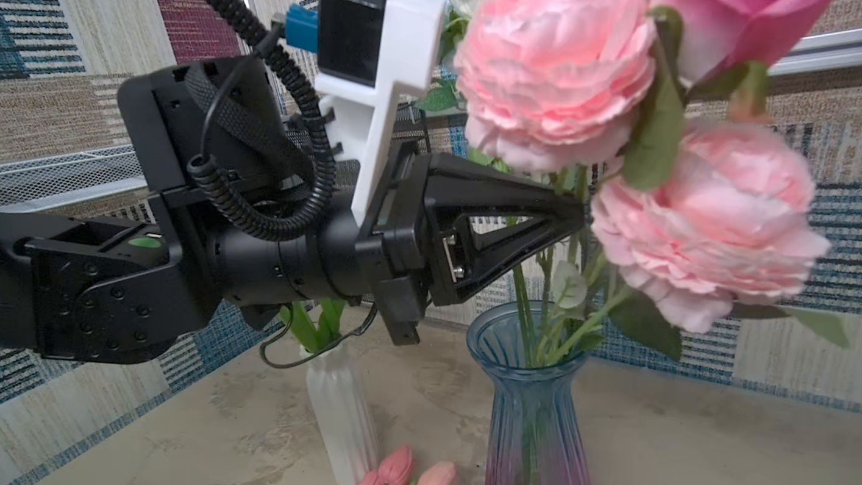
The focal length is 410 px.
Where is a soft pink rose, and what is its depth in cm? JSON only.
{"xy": [713, 239], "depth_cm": 13.9}
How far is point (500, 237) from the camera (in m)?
0.229
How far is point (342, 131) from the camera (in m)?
0.190
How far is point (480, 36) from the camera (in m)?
0.147
